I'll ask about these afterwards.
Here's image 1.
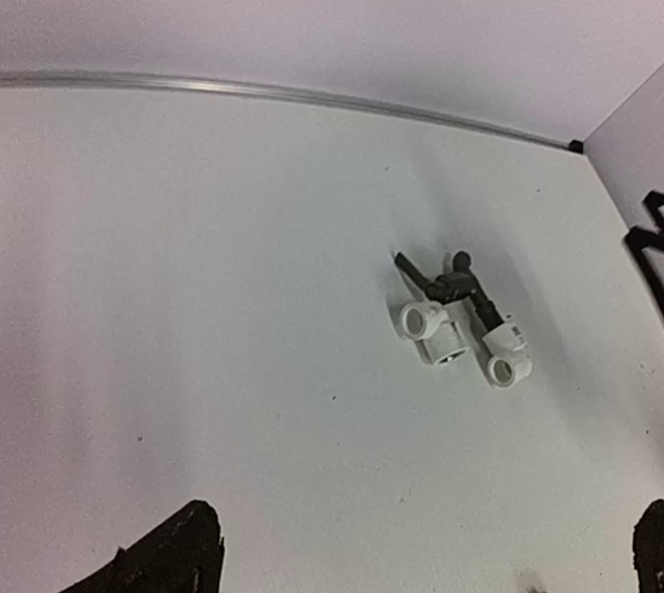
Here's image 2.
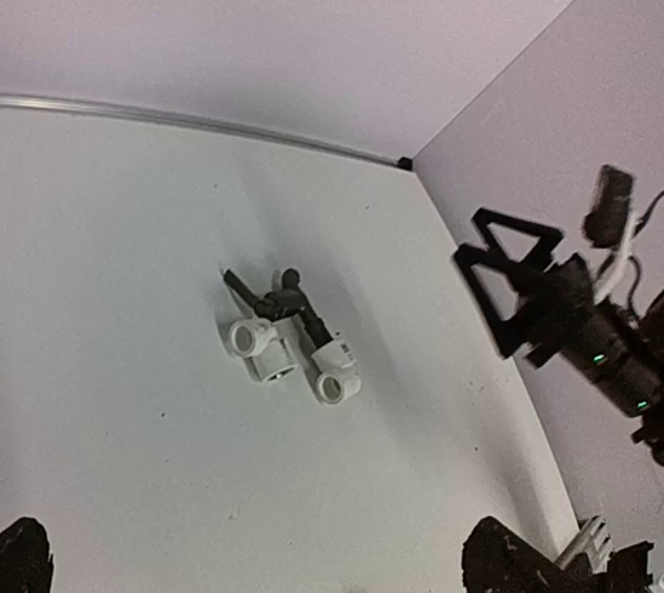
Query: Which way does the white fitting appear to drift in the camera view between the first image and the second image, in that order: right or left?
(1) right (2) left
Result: 2
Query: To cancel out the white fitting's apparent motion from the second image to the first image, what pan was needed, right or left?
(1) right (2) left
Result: 1
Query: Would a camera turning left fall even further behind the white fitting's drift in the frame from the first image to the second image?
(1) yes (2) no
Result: 2
